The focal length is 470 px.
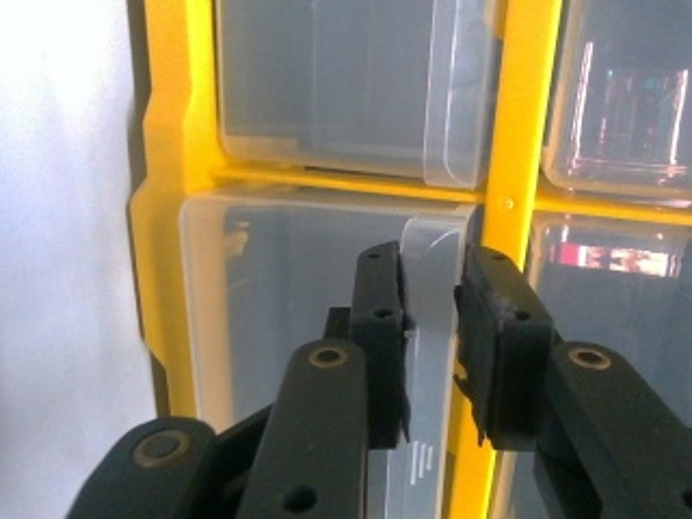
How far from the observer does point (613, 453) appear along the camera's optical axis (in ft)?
0.162

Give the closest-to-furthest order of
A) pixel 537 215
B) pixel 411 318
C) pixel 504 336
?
pixel 504 336, pixel 411 318, pixel 537 215

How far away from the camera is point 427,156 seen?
114mm

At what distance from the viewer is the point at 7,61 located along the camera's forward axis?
113 millimetres

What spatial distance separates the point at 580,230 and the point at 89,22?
14.0cm

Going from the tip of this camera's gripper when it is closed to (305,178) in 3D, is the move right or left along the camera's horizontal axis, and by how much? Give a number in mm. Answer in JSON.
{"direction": "left", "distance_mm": 29}

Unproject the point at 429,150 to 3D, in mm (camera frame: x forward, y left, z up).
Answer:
(113, -20, 27)

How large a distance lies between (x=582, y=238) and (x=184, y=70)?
117 millimetres

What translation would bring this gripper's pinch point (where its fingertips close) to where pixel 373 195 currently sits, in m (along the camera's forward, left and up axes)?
(0.018, 0.010, 0.024)

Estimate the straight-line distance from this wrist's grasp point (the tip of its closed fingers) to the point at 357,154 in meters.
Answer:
0.043

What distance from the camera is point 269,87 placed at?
0.136m

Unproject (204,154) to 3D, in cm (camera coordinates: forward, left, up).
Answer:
(14.2, 4.1, 3.1)

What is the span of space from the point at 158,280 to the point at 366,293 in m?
0.096

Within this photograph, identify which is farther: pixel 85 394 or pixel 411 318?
pixel 85 394

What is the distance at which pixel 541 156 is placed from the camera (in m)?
0.115

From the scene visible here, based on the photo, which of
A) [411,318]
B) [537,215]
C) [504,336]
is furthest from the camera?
[537,215]

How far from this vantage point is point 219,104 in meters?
0.143

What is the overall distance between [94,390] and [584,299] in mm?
146

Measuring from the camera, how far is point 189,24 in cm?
13.1

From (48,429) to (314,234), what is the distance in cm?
9.8

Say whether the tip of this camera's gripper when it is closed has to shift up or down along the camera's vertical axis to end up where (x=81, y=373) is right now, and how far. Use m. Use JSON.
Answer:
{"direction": "down", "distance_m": 0.027}

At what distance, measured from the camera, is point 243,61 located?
0.137 m

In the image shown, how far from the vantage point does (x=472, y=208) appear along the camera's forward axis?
118 millimetres

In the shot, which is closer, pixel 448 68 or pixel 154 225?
pixel 448 68

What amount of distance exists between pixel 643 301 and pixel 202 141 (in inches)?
5.09

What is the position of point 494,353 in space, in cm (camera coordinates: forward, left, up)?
(7.1, -2.3, -1.5)
